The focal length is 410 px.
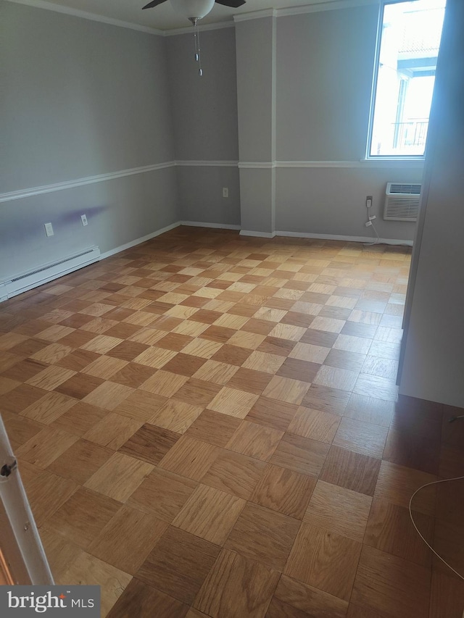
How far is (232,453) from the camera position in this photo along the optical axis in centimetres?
178

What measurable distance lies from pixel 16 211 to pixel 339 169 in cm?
315

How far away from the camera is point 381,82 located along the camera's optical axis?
3.96 meters

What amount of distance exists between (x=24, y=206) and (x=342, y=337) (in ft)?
9.18

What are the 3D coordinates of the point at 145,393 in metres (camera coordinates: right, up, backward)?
(-0.46, -0.45, -2.20)

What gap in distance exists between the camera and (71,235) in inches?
157

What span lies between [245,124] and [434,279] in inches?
130

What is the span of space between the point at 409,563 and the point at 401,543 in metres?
0.06

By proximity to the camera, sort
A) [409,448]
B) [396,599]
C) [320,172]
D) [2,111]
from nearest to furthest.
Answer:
[396,599] < [409,448] < [2,111] < [320,172]

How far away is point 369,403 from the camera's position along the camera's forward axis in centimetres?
205

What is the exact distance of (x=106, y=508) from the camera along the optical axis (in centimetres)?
155

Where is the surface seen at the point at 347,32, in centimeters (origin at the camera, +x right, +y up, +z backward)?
(108, 257, -382)

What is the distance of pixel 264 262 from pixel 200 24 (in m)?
2.68

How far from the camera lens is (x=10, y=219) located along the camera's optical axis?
133 inches

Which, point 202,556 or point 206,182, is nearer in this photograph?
point 202,556

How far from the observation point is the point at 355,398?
82.5 inches

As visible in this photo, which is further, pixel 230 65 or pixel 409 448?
pixel 230 65

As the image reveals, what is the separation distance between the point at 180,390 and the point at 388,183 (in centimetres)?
319

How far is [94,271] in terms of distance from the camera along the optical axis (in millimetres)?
4070

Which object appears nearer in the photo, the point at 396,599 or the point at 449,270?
the point at 396,599

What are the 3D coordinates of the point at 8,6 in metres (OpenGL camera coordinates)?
(-1.67, 2.25, -3.06)

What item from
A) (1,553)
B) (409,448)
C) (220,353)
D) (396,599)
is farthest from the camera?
(220,353)

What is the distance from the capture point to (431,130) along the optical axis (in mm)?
1705
